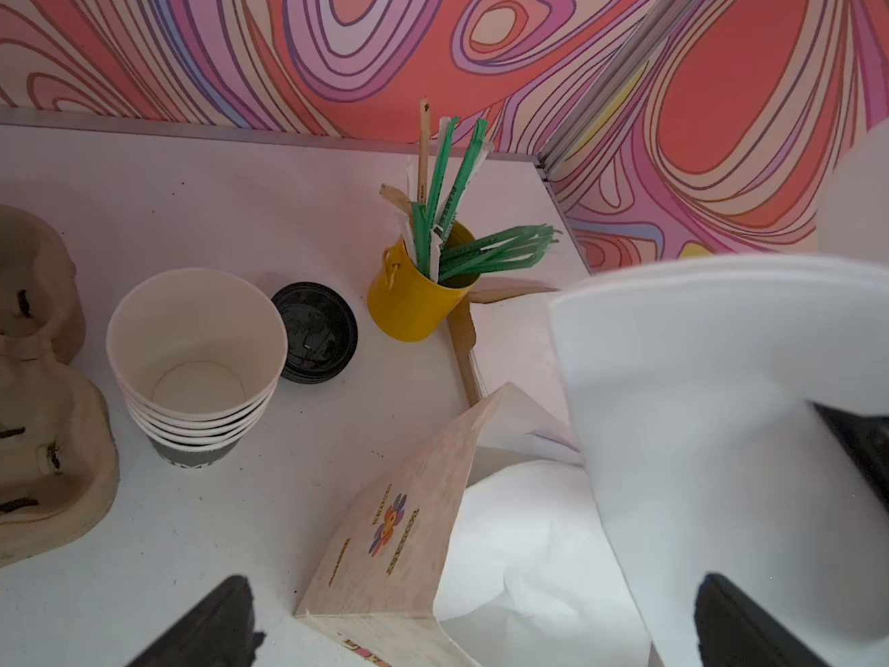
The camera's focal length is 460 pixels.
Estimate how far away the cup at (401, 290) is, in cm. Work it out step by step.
True span ≈ 8.7 cm
Edge pixels: (375, 278), (447, 312)
Span in pixels = √((447 - 375)² + (312 - 278)²) = 80 px
Depth = focal length × true span / span in pixels = 460 × 8.7 / 80 = 50.0 cm
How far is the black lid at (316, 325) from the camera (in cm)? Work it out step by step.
True span ≈ 9.5 cm
Edge pixels: (311, 282), (323, 381)
Span in pixels = √((323 - 311)² + (381 - 282)²) = 100 px
Depth = focal length × true span / span in pixels = 460 × 9.5 / 100 = 43.7 cm
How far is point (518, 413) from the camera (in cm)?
25.9
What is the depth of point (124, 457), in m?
0.363
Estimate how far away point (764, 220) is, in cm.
64.4
